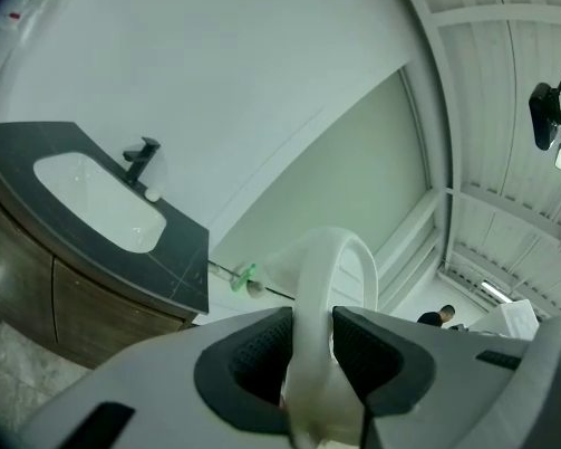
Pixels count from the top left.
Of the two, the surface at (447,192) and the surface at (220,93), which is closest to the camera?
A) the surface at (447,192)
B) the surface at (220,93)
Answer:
B)
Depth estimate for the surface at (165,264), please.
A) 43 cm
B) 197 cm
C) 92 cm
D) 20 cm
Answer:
A)
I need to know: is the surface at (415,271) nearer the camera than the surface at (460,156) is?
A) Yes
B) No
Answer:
B)
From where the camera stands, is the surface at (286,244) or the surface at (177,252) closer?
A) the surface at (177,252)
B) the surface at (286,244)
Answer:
A)
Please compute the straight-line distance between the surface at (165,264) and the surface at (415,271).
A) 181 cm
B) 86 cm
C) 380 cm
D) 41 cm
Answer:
C)
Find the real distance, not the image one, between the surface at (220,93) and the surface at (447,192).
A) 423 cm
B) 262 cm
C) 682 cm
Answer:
B)
